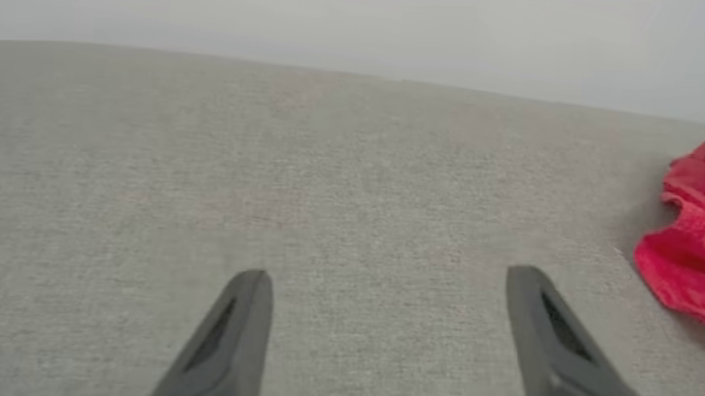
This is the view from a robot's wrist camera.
point <403, 364> camera depth:
24 centimetres.
point-to-point distance point <404, 35>–point <507, 196>:
30 centimetres.
depth to point <687, 74>:
62 centimetres.
lens-to-point <512, 243> distance:
29 centimetres.
point <582, 60> z distance from camera:
60 centimetres.
depth reading for point <404, 35>:
57 centimetres.
